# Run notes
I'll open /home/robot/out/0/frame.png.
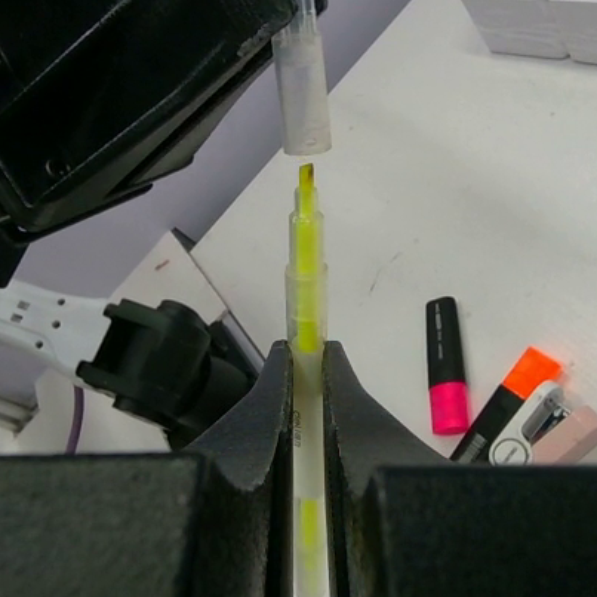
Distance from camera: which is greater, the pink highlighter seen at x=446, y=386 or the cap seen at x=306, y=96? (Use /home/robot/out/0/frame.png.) the pink highlighter
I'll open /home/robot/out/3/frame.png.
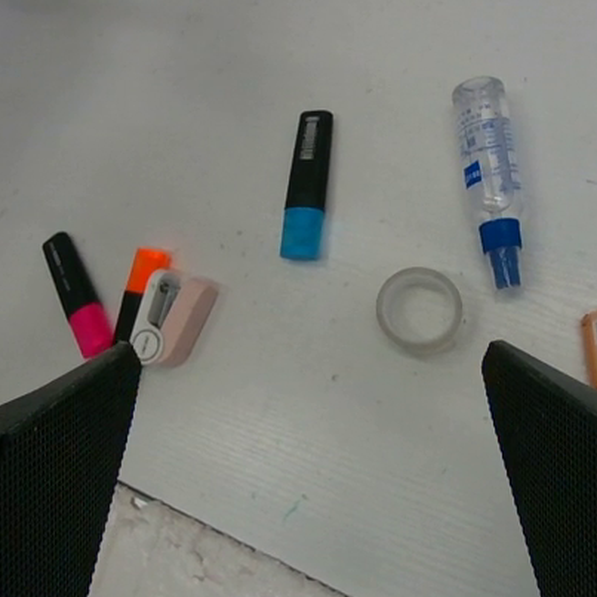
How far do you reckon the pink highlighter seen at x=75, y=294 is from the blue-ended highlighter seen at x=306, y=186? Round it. 19 centimeters
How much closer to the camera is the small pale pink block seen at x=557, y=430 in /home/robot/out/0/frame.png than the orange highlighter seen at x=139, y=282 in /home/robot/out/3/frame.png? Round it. 7 centimeters
